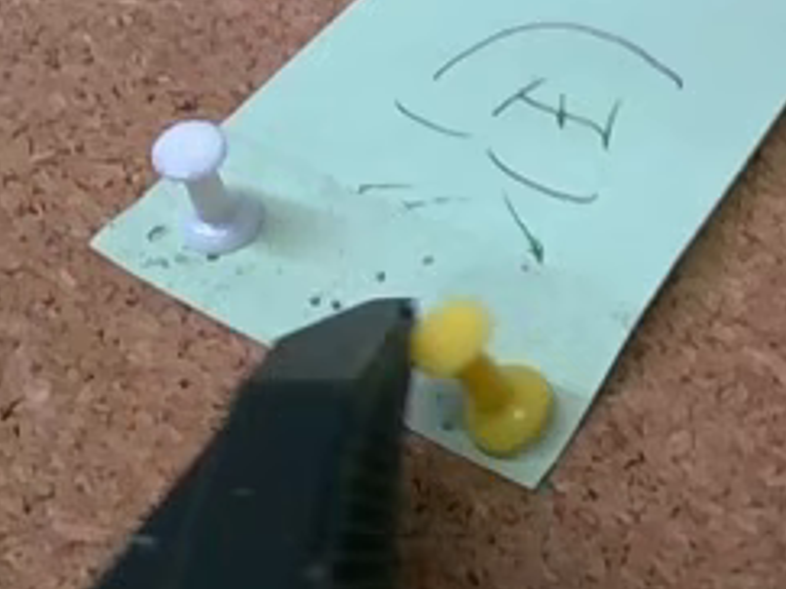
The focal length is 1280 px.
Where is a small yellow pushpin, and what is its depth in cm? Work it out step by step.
Position in the image: (509, 409)
Opposite edges: (426, 314), (534, 439)
Size in the image = sqrt((534 - 426)**2 + (439 - 314)**2) = 165 px
Actual size ~ 1.4 cm
Depth = focal length * actual size / size in the image = 1280 * 1.4 / 165 = 10.9 cm
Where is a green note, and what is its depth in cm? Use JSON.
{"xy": [528, 111], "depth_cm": 13.3}
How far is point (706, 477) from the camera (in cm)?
10.6
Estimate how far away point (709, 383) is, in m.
0.112
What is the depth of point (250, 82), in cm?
13.6
